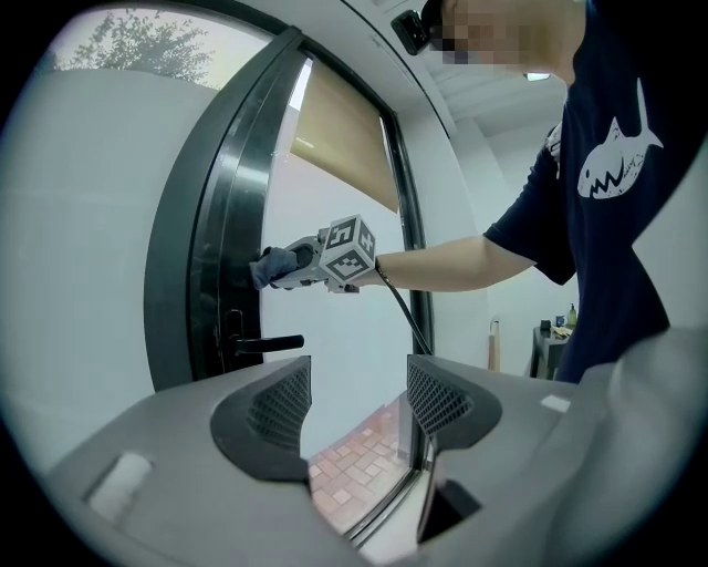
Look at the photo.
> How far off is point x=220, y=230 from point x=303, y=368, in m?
0.284
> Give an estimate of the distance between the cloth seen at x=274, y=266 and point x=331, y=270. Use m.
0.104
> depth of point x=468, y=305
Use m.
0.719
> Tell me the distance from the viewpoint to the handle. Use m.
0.251
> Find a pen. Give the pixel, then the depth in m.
Not found
